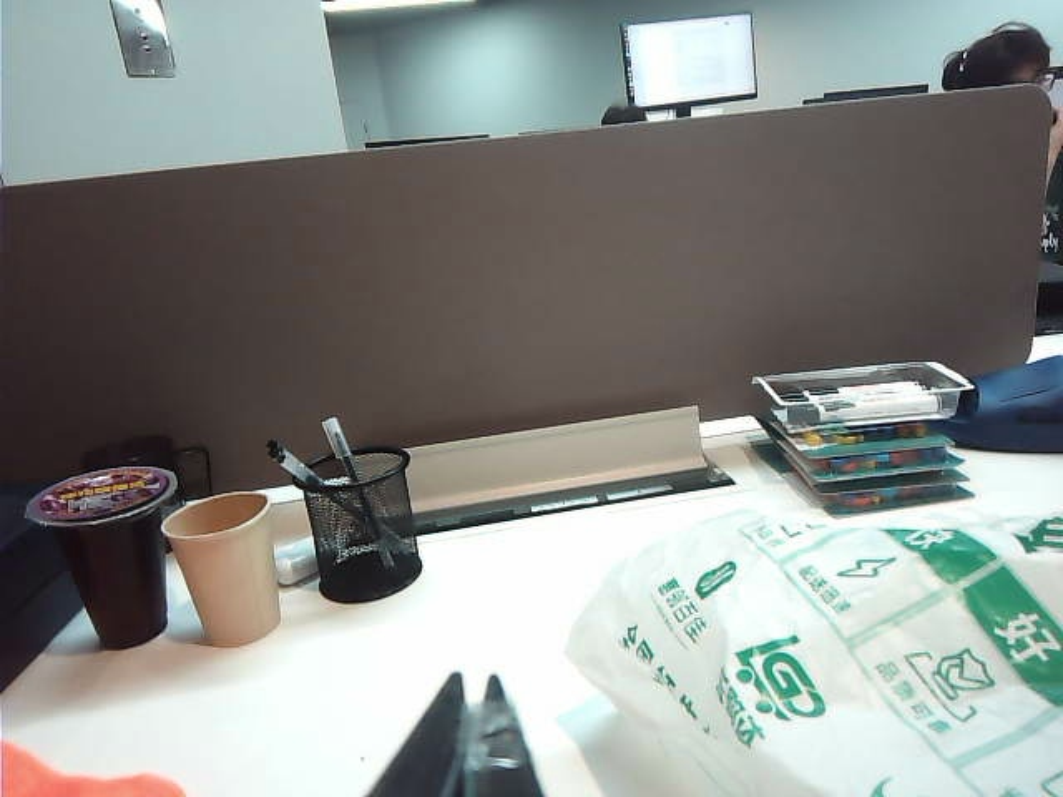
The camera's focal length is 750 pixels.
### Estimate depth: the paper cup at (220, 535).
Around 509 mm.

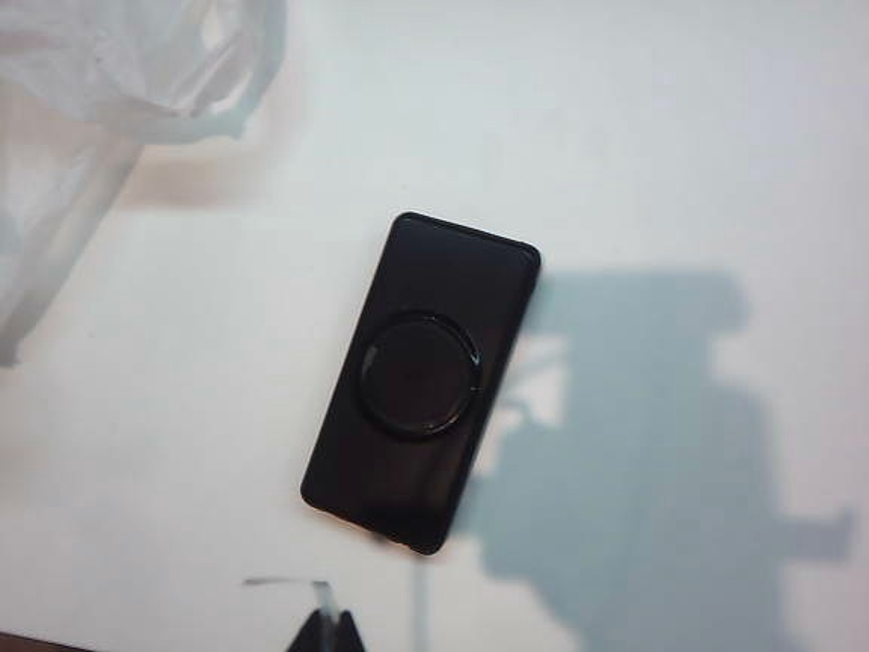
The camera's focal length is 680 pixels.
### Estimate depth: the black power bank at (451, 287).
Around 299 mm.

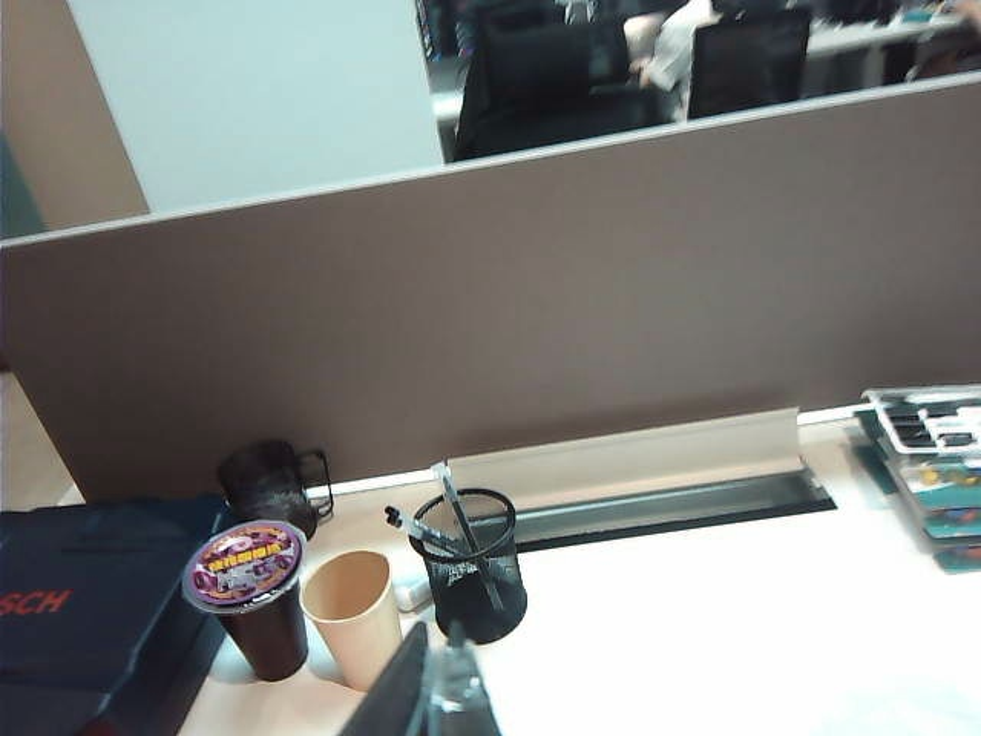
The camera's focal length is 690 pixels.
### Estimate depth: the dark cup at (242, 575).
Around 539 mm.

